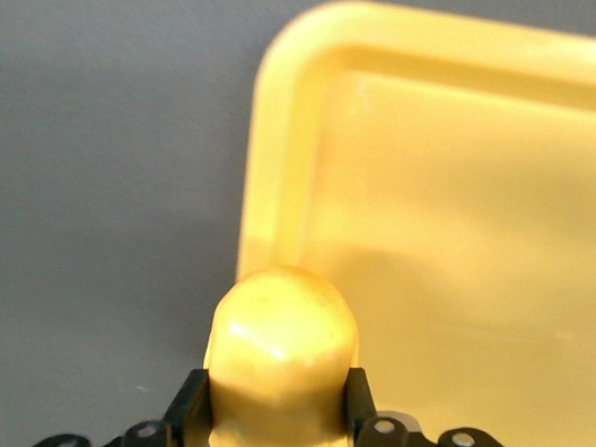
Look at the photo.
### How far from the camera would you say point 561,312 is?
0.212 m.

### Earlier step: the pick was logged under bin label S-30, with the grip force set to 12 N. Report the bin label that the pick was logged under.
The pick was logged under bin label S-30.

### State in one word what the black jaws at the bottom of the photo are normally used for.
Gripping

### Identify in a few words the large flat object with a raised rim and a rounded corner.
A yellow tray

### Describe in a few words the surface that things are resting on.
A plain grey surface

